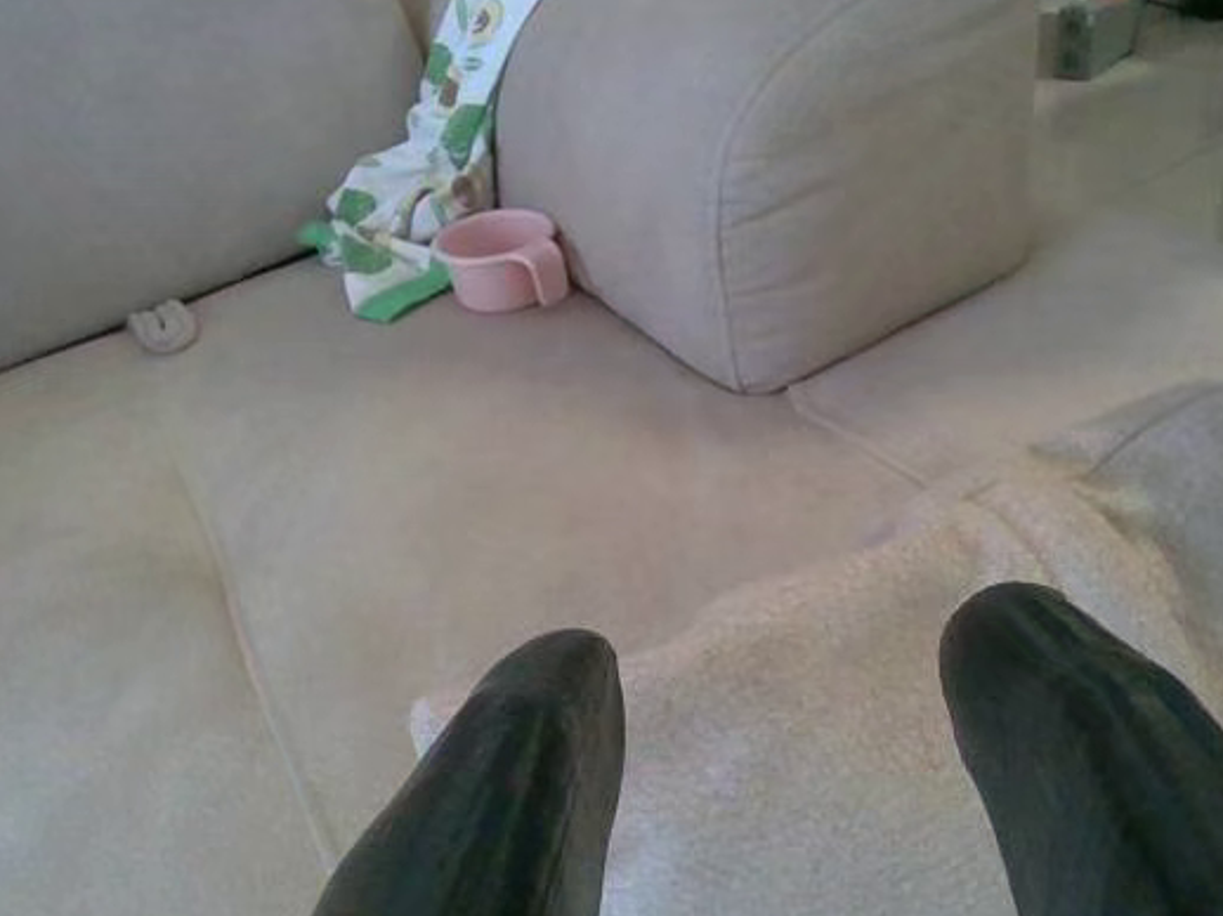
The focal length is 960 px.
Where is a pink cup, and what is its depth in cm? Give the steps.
Location: (501, 256)
Endpoints: (452, 269), (560, 251)
Apparent size = √((560 - 452)² + (269 - 251)²) = 109 px
True size ≈ 6.7 cm
Distance = focal length · true size / apparent size = 960 · 6.7 / 109 = 59.0 cm
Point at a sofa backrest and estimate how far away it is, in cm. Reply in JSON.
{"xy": [780, 166], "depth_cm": 42.4}
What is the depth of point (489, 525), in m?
0.446
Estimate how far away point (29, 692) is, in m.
0.414
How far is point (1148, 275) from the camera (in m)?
0.506
